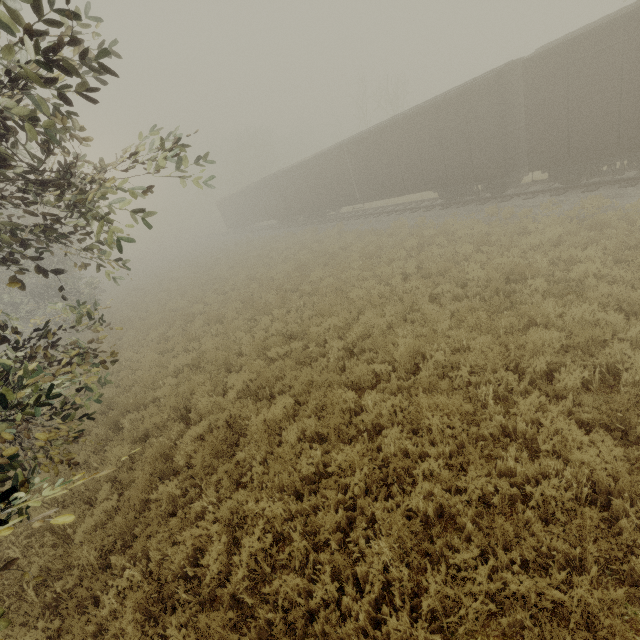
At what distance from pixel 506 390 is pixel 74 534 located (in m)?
8.36

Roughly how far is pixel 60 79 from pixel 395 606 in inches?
254

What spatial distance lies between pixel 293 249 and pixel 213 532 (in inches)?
738

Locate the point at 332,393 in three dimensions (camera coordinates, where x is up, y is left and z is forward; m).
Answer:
(-1.49, -0.25, 6.50)

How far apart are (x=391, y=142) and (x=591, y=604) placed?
18.2m

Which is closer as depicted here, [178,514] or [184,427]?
[178,514]

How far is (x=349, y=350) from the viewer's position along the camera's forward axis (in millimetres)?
8828

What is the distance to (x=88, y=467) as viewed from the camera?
25.5ft

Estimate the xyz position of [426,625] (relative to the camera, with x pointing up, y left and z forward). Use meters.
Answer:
(-3.04, -1.06, 3.18)

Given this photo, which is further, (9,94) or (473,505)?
(473,505)

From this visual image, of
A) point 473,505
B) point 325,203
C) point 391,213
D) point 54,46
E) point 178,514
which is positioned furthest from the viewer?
point 325,203

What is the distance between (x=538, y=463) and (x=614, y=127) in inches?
456

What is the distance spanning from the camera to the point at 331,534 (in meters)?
4.29

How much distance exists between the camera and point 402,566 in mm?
3875

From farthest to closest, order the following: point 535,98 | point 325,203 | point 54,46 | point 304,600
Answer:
point 325,203 → point 535,98 → point 304,600 → point 54,46

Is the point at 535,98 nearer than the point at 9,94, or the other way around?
the point at 9,94

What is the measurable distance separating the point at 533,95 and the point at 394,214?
9.18 meters

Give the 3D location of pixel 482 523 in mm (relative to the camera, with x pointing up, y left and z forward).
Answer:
(-2505, -2001, 3939)

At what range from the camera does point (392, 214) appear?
2000cm

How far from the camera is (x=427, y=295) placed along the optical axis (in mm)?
9594

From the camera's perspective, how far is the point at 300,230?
27578mm

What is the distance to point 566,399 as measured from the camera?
197 inches
